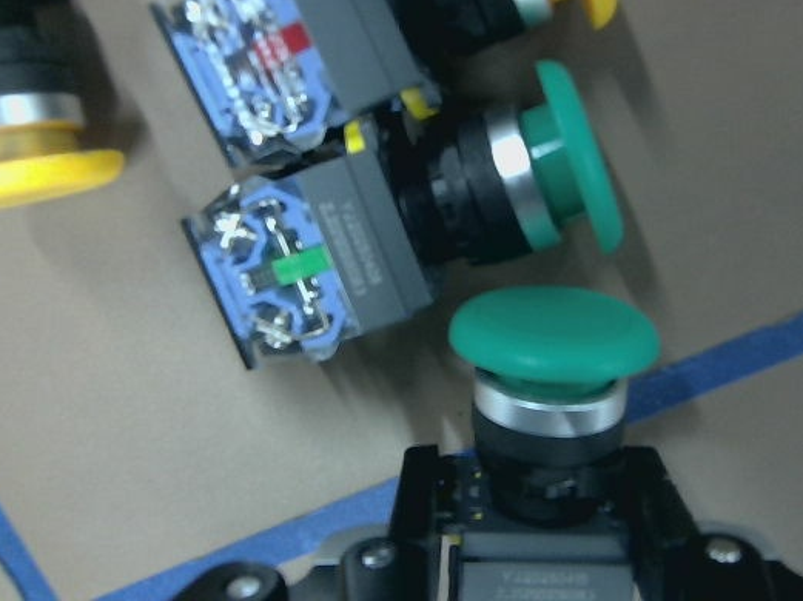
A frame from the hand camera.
What is the distance between the camera and the green-capped button at 569,338, in cm? Number only.
=> 13.2
how long the green-capped button at 569,338 is, in cm? Number only.
=> 4.0
